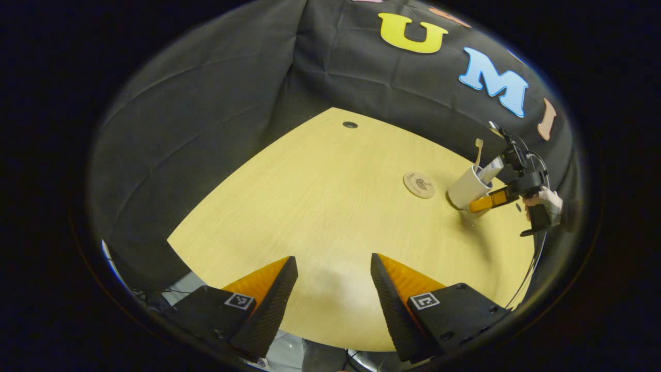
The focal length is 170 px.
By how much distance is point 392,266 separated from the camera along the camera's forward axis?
0.112 m

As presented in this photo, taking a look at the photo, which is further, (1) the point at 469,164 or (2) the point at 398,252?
(1) the point at 469,164

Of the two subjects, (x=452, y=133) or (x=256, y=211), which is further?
(x=452, y=133)

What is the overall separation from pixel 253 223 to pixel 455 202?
52.3 cm

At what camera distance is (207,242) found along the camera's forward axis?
0.849ft

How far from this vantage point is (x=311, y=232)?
0.315 m

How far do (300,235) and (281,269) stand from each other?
197 millimetres

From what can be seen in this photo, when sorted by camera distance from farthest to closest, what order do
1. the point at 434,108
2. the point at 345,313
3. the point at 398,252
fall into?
the point at 434,108 > the point at 398,252 > the point at 345,313

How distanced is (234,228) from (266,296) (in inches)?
10.71

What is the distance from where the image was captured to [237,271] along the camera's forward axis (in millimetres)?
234

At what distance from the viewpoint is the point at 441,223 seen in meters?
0.347

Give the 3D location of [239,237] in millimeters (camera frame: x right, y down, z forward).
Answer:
(-183, 111, 282)

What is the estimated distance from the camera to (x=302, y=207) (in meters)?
0.349

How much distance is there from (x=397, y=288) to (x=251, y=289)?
0.094 m

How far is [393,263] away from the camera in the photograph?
0.117 m

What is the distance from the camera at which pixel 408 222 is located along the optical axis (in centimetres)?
34.8

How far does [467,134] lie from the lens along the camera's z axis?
53.7 centimetres

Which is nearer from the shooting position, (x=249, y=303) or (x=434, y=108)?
(x=249, y=303)

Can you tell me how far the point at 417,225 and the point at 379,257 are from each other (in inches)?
10.57

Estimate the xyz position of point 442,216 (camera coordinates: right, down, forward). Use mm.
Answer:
(300, 84, 364)

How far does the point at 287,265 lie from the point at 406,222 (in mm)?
309

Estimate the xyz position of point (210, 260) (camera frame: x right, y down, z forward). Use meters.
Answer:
(-0.240, 0.164, 0.236)

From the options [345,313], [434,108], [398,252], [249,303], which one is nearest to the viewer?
[249,303]
